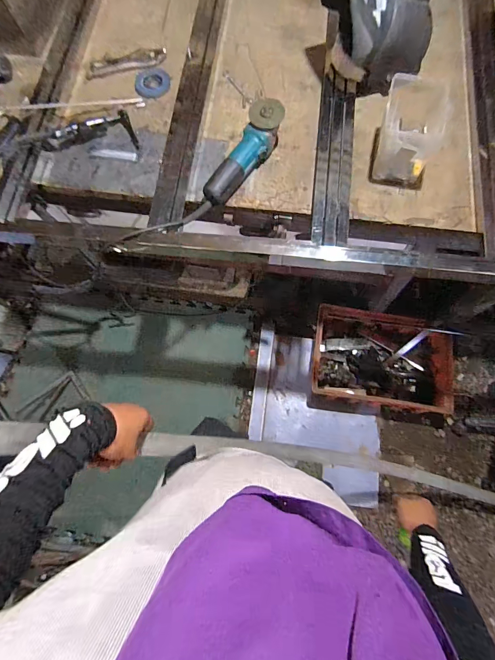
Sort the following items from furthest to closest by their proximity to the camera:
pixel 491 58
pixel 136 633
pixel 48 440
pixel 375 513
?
pixel 375 513
pixel 491 58
pixel 48 440
pixel 136 633

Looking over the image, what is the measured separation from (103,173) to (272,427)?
1.075 meters

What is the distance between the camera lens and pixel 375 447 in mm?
1405

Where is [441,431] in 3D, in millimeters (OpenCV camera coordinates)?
(826, 433, 1410)

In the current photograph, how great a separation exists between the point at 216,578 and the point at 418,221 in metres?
0.825

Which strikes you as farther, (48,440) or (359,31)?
(359,31)

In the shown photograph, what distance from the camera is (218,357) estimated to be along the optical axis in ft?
5.139

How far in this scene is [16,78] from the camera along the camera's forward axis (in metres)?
1.031

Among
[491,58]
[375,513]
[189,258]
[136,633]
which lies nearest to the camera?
[136,633]

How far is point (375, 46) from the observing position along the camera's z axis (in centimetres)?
77.0

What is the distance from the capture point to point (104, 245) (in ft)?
5.173

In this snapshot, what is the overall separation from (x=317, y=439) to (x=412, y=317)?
0.631 m

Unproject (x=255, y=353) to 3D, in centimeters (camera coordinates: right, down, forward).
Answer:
(4.4, 11.1, 156.4)

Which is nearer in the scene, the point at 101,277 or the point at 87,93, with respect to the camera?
the point at 87,93

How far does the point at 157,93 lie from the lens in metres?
0.985

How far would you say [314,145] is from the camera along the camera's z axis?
0.887 m

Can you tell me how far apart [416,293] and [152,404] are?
1.173 meters

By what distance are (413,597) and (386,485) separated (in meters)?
1.289

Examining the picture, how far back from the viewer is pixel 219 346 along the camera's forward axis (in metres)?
1.574

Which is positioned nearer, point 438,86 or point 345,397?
point 438,86

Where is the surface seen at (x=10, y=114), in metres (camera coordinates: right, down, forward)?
(-0.624, -0.572, 1.001)

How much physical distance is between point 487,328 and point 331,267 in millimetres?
772

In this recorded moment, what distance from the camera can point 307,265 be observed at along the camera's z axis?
4.795ft
